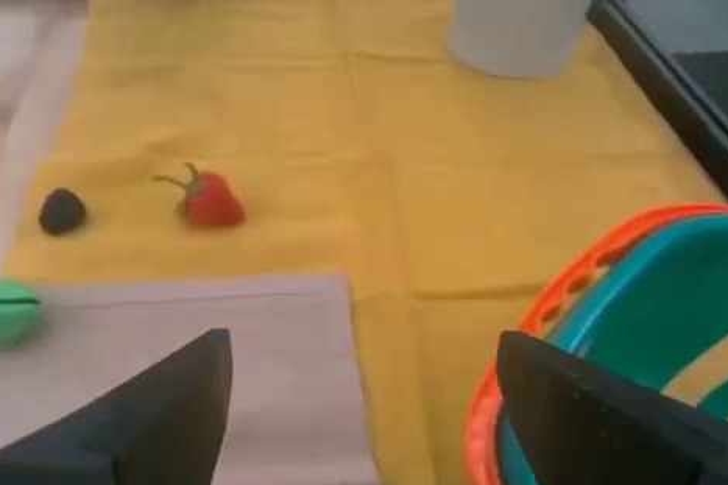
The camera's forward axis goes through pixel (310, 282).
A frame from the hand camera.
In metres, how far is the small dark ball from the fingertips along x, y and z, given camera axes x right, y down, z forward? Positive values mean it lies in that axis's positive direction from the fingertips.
(-0.151, -0.057, 0.184)

